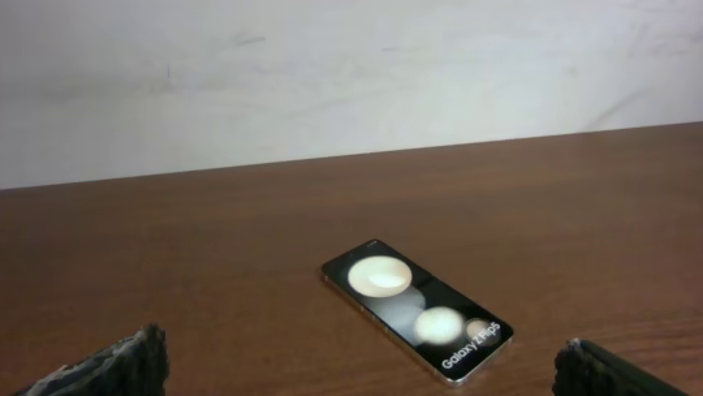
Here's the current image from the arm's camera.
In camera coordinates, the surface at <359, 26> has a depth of 54.9 cm.
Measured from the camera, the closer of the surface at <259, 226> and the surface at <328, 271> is the surface at <328, 271>.
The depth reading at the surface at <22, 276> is 41.4 cm.
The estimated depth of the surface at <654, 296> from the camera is 33.0 cm.
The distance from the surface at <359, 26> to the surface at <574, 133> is 37.4 cm.
